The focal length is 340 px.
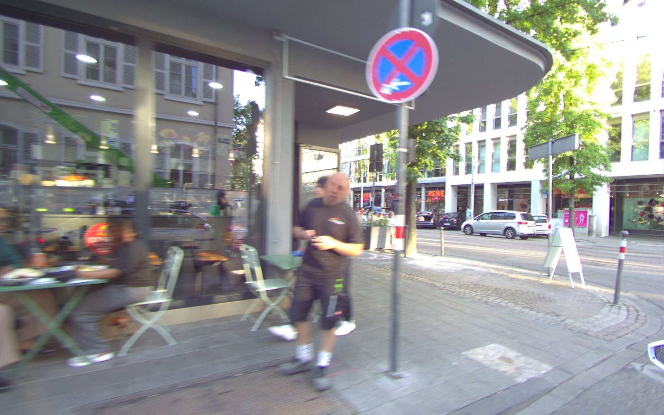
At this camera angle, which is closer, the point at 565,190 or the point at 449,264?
the point at 449,264

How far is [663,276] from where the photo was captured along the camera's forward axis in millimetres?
8504

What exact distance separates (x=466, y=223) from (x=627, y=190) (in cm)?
1449

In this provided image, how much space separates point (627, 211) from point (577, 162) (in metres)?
7.60

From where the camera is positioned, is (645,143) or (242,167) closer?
(242,167)

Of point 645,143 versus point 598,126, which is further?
point 645,143

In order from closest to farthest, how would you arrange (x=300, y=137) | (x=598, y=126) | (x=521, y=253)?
(x=300, y=137)
(x=521, y=253)
(x=598, y=126)

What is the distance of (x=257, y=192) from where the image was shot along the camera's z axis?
4.28 meters

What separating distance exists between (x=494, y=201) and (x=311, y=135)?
3426 cm

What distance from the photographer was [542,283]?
23.6 ft

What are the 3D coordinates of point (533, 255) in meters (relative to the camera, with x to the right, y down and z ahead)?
(6.89, 1.52, 11.82)

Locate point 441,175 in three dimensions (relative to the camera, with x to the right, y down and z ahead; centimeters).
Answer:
(1044, -329, 3340)

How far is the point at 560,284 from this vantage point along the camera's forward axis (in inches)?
279

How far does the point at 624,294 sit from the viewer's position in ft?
21.8

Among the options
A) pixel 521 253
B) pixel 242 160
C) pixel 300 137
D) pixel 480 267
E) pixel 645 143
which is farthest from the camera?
pixel 645 143

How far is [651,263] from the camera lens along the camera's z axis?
10772 millimetres

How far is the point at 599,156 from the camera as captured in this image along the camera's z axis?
2073 cm

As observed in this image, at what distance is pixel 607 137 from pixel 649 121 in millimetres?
3988

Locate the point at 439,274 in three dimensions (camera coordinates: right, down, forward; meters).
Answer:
(2.28, 1.35, 7.43)

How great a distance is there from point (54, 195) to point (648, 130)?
1127 inches

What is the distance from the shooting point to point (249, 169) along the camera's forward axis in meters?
4.87

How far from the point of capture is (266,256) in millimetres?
4357

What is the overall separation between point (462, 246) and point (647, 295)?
7.81 meters
